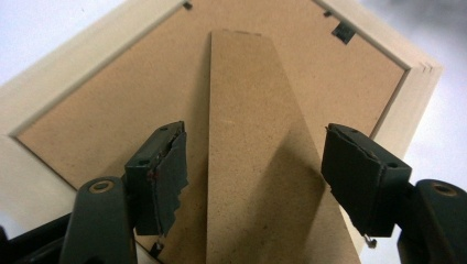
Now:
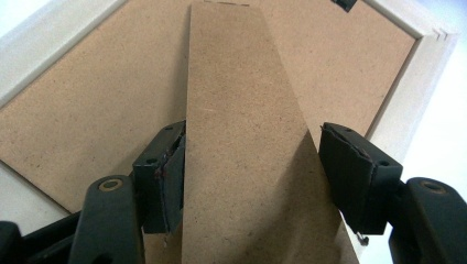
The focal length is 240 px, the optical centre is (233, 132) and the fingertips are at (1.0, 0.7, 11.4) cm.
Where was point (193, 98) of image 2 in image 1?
[215, 111]
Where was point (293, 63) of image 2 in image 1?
[298, 86]
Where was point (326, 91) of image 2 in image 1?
[327, 112]
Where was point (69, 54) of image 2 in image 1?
[105, 69]
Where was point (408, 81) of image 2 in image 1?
[398, 107]
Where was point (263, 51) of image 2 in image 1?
[274, 74]
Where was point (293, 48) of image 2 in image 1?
[298, 73]
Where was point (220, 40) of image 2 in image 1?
[237, 63]
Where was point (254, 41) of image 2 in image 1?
[266, 65]
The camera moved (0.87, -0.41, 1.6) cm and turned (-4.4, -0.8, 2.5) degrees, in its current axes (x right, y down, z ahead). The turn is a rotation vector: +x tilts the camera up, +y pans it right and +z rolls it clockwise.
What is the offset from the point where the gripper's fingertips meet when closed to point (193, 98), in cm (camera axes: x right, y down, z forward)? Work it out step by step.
Match in image 1: (215, 111)
Lens distortion: small
With the camera's turn undone = (215, 111) rotated by (4.4, 0.8, -2.5) degrees = (217, 93)
Shift in x = 217 - 193 = 24 px
Pixels from centre = 217 - 233 = -16 px
Depth = (focal length × move right - pixels from centre × move ahead) / shift = (240 × 0.87 - (-16) × 1.6) / 24 = (208.8 - (-25.6)) / 24 = 234.4 / 24 = 9.8 cm
Right of the camera = (x - centre x) × depth / focal length = (193 - 233) × 9.8 / 240 = -1.6 cm
Down from the camera = (y - centre y) × depth / focal length = (98 - 132) × 9.8 / 240 = -1.4 cm
Offset = (right, down, depth) - fingertips = (-1.6, -1.4, 9.8) - (1.0, 0.7, 11.4) = (-2.6, -2.1, -1.6) cm
Would closing now pinch that exact spot? no
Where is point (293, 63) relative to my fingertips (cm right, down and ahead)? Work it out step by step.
Match in image 1: (298, 86)
Lens distortion: small
With the camera's turn undone = (298, 86) rotated by (4.4, 0.8, -2.5) degrees = (300, 63)
Shift in x = 300 - 293 = 7 px, too small to triangulate
Depth by eye ≈ 13.9 cm
Right of the camera = (x - centre x) × depth / focal length = (293 - 233) × 13.9 / 240 = 3.5 cm
Down from the camera = (y - centre y) × depth / focal length = (63 - 132) × 13.9 / 240 = -4.0 cm
Offset = (right, down, depth) - fingertips = (3.5, -4.0, 13.9) - (1.0, 0.7, 11.4) = (2.5, -4.7, 2.5) cm
Would closing now pinch that exact spot? no
